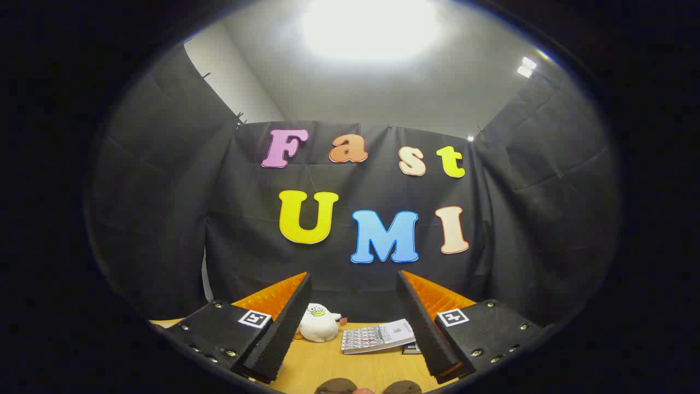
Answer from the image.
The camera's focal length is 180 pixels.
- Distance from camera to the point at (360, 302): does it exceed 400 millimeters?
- yes
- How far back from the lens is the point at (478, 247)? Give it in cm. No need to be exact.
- I'd estimate 85 centimeters.
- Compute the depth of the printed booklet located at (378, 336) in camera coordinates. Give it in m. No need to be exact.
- Roughly 0.44 meters from the viewpoint.
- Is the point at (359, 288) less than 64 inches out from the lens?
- yes
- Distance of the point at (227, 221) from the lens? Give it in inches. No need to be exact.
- Maybe 34 inches.
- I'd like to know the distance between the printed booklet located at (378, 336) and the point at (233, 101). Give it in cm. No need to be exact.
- That's roughly 227 centimeters.
